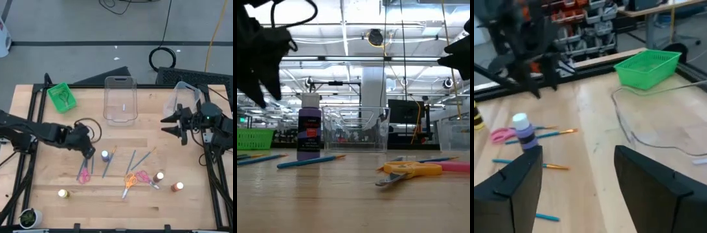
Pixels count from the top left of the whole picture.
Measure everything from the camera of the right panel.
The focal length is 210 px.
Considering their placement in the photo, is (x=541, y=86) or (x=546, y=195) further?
(x=541, y=86)

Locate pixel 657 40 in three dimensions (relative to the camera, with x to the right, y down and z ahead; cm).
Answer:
(97.3, -111.7, 329.5)

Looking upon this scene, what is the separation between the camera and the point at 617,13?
2130 millimetres

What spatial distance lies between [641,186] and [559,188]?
0.933 feet

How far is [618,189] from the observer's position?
0.33 m

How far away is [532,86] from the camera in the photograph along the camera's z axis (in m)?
0.40

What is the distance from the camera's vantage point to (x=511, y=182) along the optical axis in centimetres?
6.3

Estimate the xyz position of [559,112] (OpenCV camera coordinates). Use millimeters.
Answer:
(-84, -9, 550)

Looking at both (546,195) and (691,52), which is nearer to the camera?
(546,195)

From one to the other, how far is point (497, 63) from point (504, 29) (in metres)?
0.07

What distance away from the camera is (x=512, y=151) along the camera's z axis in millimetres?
436

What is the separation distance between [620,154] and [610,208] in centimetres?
23.2

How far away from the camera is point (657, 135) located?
425 mm

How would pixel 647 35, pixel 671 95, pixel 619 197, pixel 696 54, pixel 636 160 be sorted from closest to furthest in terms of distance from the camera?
pixel 636 160
pixel 619 197
pixel 671 95
pixel 647 35
pixel 696 54

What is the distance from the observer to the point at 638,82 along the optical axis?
581mm

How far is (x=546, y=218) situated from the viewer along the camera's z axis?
0.971 ft

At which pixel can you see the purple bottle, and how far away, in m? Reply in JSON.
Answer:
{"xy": [523, 132], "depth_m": 0.359}

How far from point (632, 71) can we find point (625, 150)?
49.7cm
